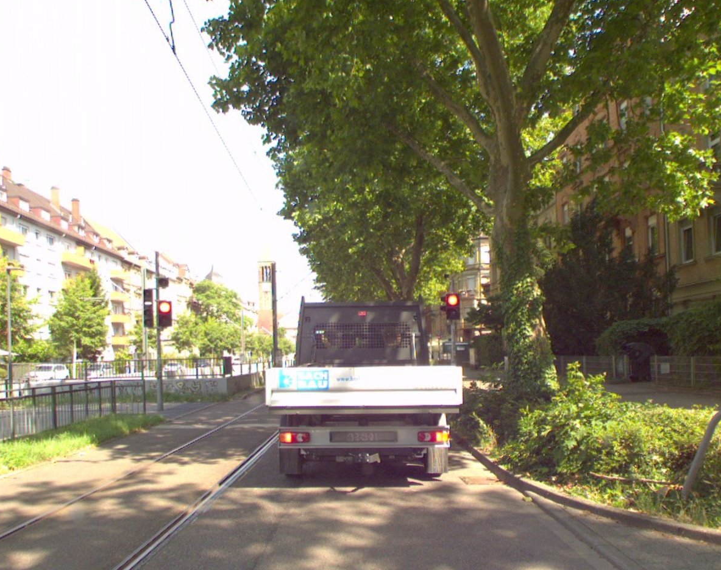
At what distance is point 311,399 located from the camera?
622 centimetres

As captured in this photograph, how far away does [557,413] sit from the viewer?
6.57m

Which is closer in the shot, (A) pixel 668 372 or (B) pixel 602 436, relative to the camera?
(B) pixel 602 436

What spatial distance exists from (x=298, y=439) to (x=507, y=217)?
666 cm

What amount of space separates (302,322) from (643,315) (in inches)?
891

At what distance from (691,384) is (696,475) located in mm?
12493

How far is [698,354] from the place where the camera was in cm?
1680

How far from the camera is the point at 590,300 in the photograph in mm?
24863

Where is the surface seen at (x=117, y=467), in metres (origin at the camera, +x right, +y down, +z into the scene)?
(-3.41, 2.54, 7.96)

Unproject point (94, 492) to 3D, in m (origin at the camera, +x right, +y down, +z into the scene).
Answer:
(-3.06, 2.35, 6.47)

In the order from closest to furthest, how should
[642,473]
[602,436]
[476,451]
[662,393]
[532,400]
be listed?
[642,473] → [602,436] → [476,451] → [532,400] → [662,393]

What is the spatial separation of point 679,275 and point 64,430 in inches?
1061

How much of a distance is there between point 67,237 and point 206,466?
6489cm

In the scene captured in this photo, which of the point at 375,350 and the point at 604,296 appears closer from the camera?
the point at 375,350

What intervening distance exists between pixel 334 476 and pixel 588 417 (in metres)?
2.96

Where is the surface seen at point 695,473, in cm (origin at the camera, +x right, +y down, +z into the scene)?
(307, 172, 536)

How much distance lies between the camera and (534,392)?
937 centimetres

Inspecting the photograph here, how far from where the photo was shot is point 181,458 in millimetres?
8561

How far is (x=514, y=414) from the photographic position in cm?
911

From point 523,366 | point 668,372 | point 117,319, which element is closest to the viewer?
point 523,366

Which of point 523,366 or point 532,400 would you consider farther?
point 523,366

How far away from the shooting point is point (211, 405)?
58.8 ft

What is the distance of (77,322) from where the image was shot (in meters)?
45.7
